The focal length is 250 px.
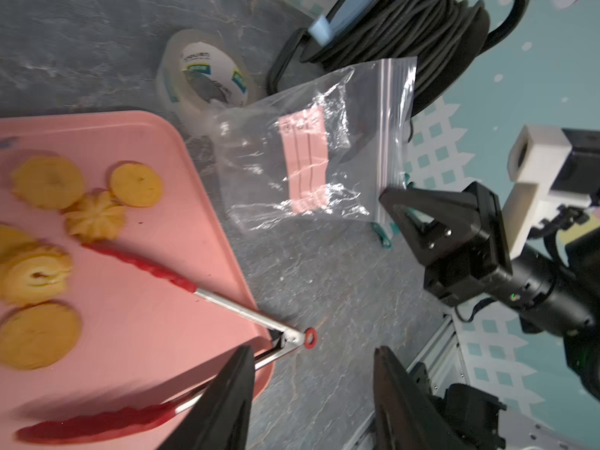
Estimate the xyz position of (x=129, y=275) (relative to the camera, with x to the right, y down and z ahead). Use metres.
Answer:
(-0.154, 0.043, 0.236)

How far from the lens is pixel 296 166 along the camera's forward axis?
0.722 feet

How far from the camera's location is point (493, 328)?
606 millimetres

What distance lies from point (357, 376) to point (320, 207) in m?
0.298

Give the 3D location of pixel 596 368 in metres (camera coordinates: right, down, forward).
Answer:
(0.242, 0.110, 0.197)

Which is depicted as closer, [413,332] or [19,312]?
[19,312]

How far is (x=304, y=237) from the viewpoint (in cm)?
38.7

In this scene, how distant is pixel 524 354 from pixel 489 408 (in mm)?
319

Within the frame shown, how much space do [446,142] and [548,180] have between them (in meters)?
0.537

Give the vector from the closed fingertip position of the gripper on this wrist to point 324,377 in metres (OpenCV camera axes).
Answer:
(0.032, 0.154, 0.263)

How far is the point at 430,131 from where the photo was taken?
25.37 inches

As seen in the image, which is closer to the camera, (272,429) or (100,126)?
(100,126)

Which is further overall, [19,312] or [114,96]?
[114,96]

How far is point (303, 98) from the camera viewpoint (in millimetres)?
194

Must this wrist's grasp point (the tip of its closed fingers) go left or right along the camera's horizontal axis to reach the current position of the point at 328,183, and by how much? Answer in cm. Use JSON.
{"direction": "right", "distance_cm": 2.2}

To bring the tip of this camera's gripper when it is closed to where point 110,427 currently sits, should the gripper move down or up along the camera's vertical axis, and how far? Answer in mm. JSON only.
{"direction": "down", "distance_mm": 89}

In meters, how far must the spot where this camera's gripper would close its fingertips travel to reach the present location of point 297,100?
0.171

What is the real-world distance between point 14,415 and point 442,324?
2.381 ft

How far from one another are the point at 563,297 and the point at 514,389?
580 mm

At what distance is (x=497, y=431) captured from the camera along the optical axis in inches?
13.71

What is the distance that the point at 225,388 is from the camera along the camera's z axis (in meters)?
0.076

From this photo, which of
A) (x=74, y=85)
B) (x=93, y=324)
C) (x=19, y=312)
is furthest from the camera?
(x=74, y=85)

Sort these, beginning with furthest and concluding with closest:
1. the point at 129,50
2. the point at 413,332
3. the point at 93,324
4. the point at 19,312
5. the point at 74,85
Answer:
the point at 413,332
the point at 129,50
the point at 74,85
the point at 93,324
the point at 19,312

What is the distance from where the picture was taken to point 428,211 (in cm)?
21.7

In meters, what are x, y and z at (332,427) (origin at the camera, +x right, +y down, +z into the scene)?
(0.045, 0.259, 0.349)

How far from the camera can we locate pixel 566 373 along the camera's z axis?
51.8 centimetres

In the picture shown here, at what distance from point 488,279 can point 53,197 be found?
0.342 metres
